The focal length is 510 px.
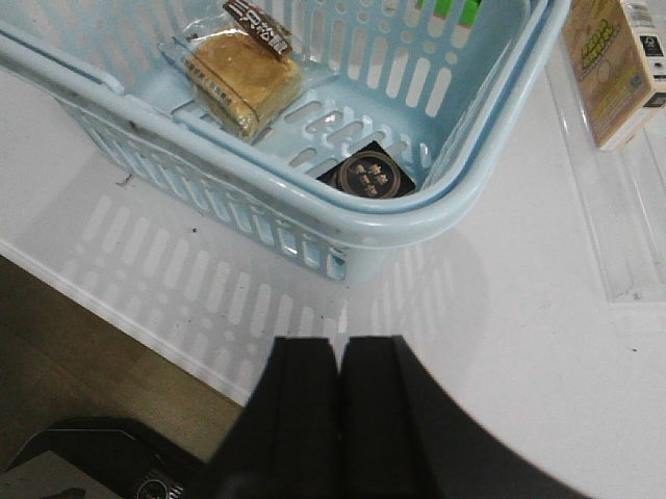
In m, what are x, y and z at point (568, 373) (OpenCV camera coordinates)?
(0.180, 0.103, 0.390)

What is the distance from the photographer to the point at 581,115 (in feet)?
1.58

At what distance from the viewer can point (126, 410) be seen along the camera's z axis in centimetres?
106.6

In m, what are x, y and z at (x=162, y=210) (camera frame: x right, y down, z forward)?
(-0.137, -0.022, 0.423)

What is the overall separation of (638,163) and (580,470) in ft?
0.90

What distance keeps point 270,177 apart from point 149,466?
0.96m

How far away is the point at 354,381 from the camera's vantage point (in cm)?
9.8

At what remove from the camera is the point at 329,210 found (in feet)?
0.73

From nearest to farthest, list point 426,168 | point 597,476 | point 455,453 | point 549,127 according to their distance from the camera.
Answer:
point 455,453, point 597,476, point 426,168, point 549,127

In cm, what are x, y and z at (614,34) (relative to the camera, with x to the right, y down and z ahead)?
(23.8, -17.0, 43.2)

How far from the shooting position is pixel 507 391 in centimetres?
38.2

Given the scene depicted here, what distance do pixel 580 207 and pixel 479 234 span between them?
0.314 ft

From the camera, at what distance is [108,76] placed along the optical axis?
0.25m

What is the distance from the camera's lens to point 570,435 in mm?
372

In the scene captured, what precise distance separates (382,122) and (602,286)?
0.23 m

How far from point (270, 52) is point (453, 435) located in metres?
0.39

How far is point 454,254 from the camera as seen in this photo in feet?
1.39

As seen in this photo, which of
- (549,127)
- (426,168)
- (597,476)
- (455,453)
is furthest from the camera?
(549,127)

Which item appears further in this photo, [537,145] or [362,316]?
[537,145]

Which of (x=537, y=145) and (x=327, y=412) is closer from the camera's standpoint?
(x=327, y=412)

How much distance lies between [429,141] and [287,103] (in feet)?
0.42

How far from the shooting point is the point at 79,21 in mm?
365

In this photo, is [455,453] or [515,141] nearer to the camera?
[455,453]
